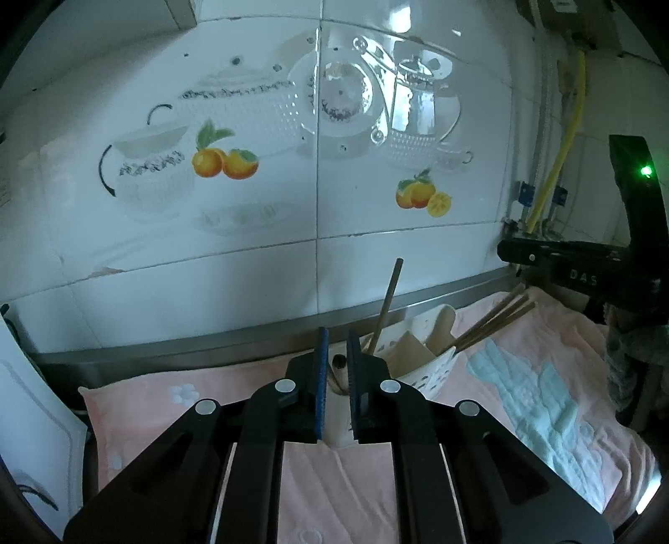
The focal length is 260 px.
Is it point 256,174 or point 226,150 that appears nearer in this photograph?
point 226,150

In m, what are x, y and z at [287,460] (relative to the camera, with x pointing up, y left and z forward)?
(-0.242, 0.064, 0.258)

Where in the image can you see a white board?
[34,419]

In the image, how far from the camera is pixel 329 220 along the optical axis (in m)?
0.29

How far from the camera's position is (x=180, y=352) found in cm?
27.6

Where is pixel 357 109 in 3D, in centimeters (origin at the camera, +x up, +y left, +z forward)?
(16.9, -2.1, 23.3)

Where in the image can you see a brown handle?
[338, 368]

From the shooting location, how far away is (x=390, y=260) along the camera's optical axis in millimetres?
350

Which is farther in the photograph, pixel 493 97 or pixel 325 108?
pixel 493 97

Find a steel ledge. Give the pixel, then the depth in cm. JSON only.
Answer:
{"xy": [188, 343], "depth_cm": 28.5}

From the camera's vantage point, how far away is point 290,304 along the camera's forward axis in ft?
1.07

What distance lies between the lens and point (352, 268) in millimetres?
332

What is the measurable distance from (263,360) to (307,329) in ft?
0.24

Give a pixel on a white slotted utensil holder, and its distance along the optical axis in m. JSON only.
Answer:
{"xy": [435, 366], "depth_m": 0.256}

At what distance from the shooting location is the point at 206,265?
25.7cm

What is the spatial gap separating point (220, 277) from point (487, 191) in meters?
0.41

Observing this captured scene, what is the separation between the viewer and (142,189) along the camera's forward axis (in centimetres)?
19.0

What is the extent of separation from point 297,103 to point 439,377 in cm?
35.8

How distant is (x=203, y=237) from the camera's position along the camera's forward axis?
9.50 inches

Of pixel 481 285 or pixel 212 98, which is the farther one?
pixel 481 285

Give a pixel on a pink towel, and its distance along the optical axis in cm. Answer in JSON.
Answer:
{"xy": [335, 486], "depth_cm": 23.1}

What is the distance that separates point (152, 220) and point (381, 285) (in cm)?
30.4
